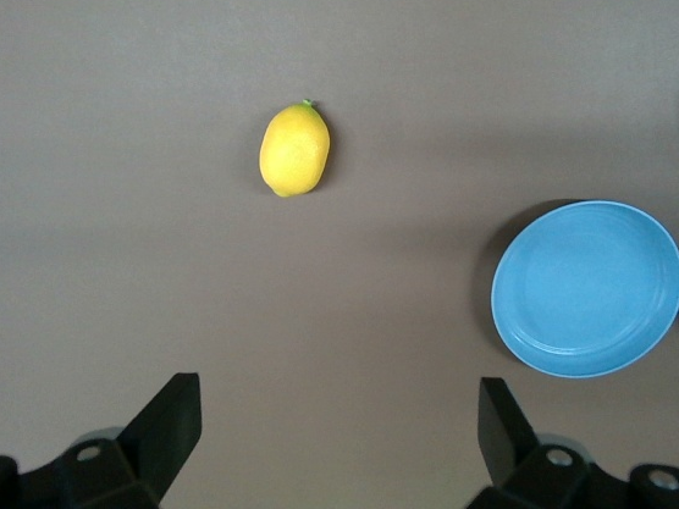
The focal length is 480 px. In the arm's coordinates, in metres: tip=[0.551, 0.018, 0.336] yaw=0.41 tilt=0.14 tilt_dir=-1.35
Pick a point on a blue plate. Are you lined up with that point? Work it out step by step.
Blue plate: at (588, 289)
Spot straight below the gripper: (368, 208)
Gap right in the image ≈ 0.236 m
Gap up in the image ≈ -0.093 m
Image right, in the arm's axes = (cos(yaw), sin(yaw)) = (cos(0.41), sin(0.41)) = (0.917, 0.399)
Image up, in the arm's axes = (-sin(yaw), cos(yaw)) = (-0.399, 0.917)
Move = gap right × image right + gap up × image up = 0.236 × (0.917, 0.399) + (-0.093) × (-0.399, 0.917) = (0.254, 0.009) m
Target = tip + move = (0.551, 0.018) + (0.254, 0.009) = (0.805, 0.027) m
Length of the move = √(0.254² + 0.009²) = 0.254 m
Lined up (within 0.02 m)? 0.254 ≥ 0.02, so no
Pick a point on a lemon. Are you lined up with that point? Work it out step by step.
Lemon: at (297, 142)
Spot straight below the gripper: (368, 208)
Gap right in the image ≈ -0.061 m
Gap up in the image ≈ 0.073 m
Image right, in the arm's axes = (cos(yaw), sin(yaw)) = (cos(0.41), sin(0.41)) = (0.917, 0.399)
Image up, in the arm's axes = (-sin(yaw), cos(yaw)) = (-0.399, 0.917)
Move = gap right × image right + gap up × image up = -0.061 × (0.917, 0.399) + 0.073 × (-0.399, 0.917) = (-0.085, 0.043) m
Target = tip + move = (0.551, 0.018) + (-0.085, 0.043) = (0.466, 0.061) m
Length of the move = √((-0.085)² + 0.043²) = 0.095 m
Lined up (within 0.02 m)? 0.095 ≥ 0.02, so no
